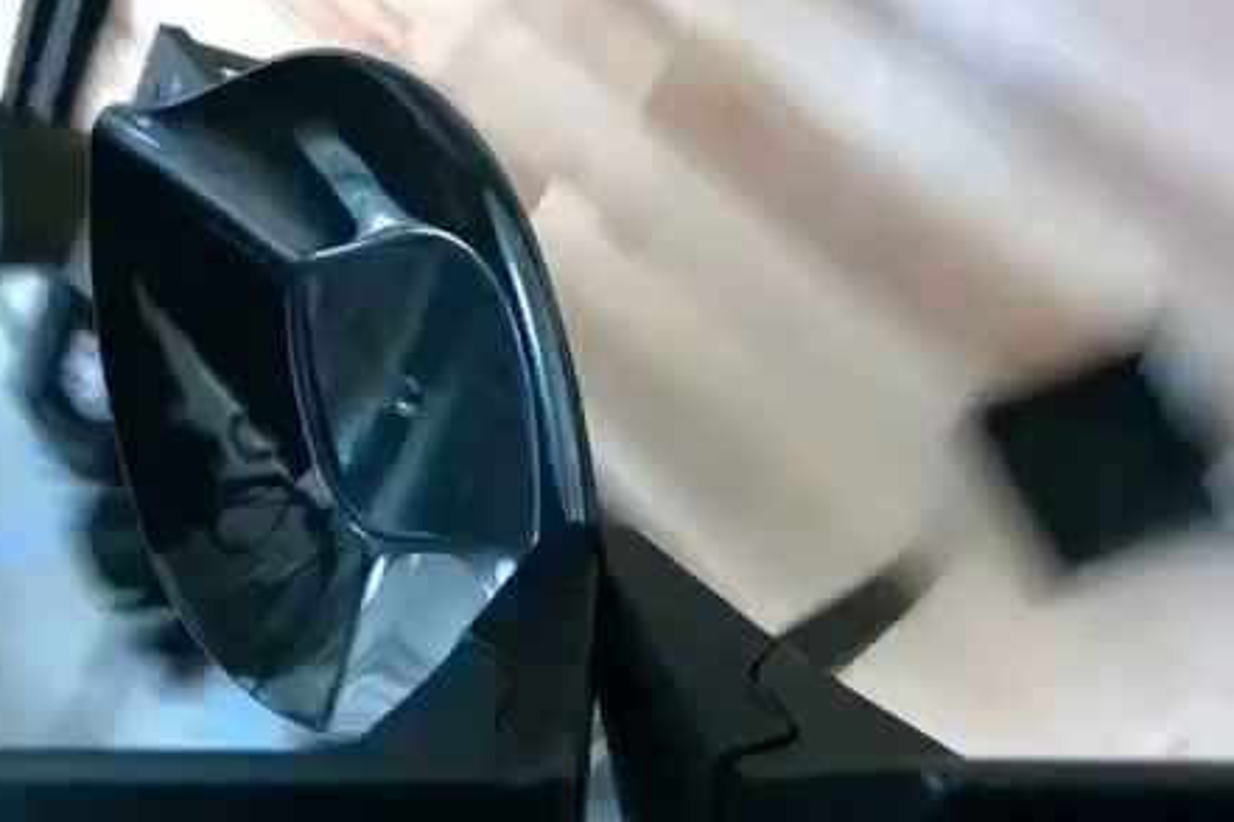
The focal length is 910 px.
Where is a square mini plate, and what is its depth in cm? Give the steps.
Location: (1106, 448)
Edge pixels: (1074, 371), (1140, 544)
Span in pixels = √((1140 − 1074)² + (544 − 371)²) = 185 px
Real span ≈ 5.5 cm
Distance = focal length × real span ÷ span in pixels = 910 × 5.5 ÷ 185 = 27.1 cm
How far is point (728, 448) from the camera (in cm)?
35.8
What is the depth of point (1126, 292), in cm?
27.6
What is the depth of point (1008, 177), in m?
0.29
